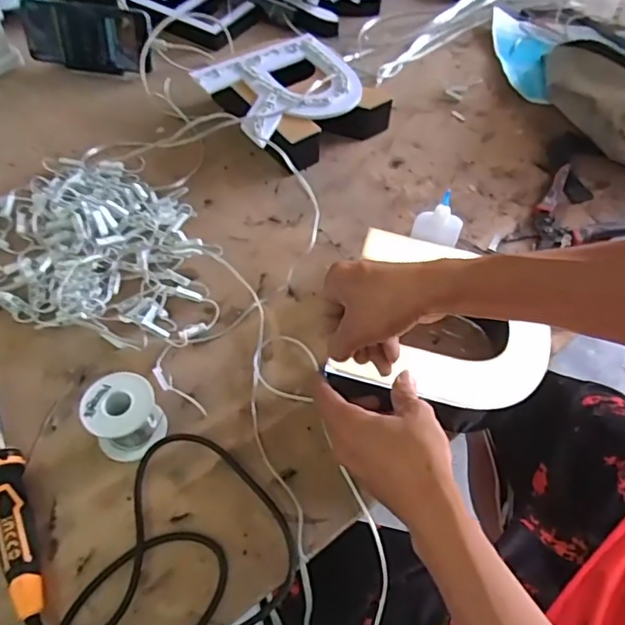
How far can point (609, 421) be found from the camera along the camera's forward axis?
1.677 feet

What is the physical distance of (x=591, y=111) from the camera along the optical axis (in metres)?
0.700

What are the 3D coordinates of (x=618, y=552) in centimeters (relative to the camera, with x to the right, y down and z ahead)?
(22.7, 17.8, 39.7)

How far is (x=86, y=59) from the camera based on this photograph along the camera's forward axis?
0.758 m

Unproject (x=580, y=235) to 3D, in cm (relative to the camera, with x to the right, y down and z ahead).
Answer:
(30.2, -8.7, 59.6)

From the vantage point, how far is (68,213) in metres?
0.591

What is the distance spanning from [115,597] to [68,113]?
1.895 feet

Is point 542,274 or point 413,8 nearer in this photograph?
point 542,274

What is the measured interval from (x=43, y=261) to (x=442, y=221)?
0.400m

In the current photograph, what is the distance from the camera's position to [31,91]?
748 millimetres

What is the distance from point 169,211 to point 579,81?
1.747 ft

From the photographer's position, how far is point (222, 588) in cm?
41.8

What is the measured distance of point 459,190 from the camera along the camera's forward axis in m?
0.650

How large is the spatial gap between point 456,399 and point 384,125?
0.408 meters

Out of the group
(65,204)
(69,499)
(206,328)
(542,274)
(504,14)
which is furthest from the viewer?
(504,14)

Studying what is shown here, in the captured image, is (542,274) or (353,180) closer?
(542,274)

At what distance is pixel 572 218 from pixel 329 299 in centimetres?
35.5

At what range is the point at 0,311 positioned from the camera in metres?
0.548

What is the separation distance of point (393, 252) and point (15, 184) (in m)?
0.445

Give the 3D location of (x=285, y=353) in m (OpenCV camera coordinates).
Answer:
(-0.025, 0.039, 0.526)

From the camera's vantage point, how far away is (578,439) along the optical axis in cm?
51.5

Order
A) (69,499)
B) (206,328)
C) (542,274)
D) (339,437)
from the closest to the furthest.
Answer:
(542,274)
(339,437)
(69,499)
(206,328)

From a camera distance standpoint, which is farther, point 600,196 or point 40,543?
point 600,196
